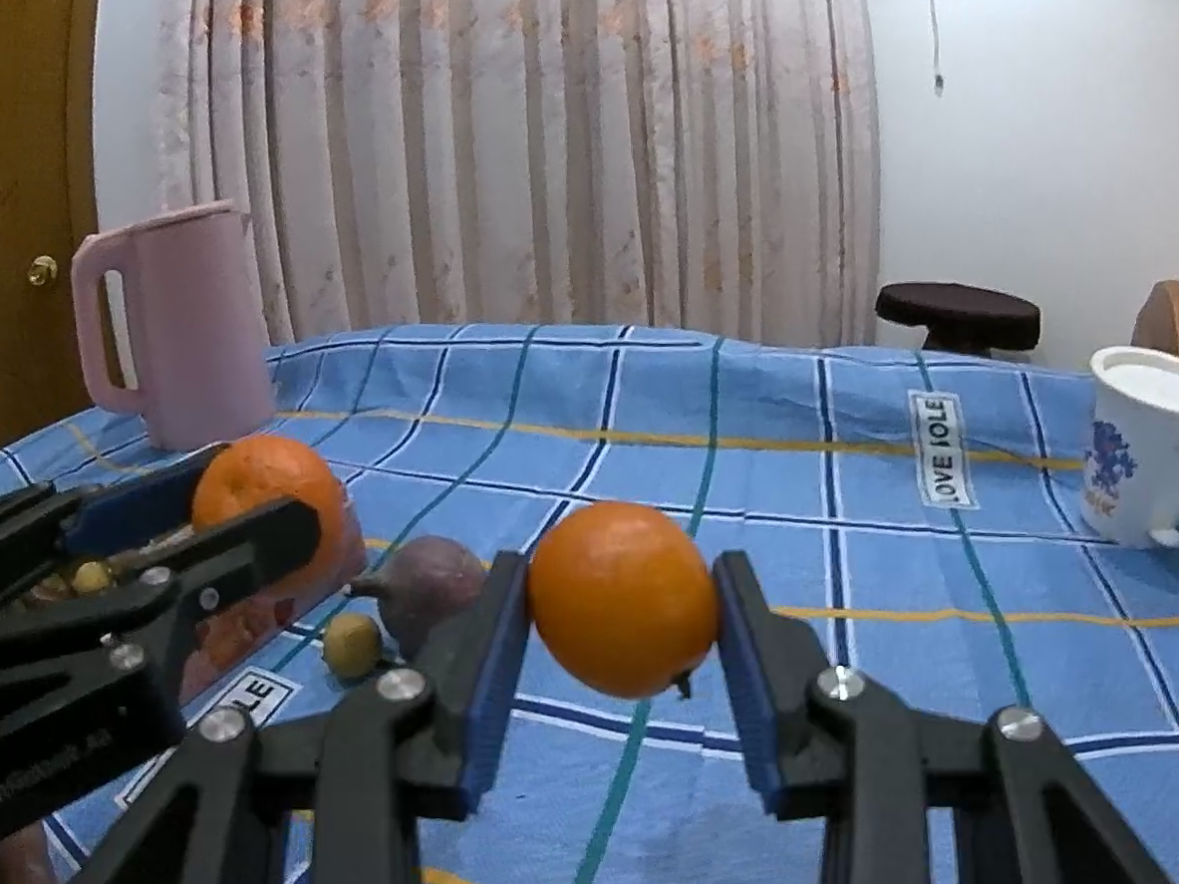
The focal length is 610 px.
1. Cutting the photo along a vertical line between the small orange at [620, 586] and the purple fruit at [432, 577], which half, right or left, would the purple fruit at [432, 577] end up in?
left
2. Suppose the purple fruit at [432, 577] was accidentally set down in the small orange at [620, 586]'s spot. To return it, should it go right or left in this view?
left
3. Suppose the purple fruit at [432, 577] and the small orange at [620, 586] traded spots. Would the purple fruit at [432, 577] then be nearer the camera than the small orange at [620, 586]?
yes
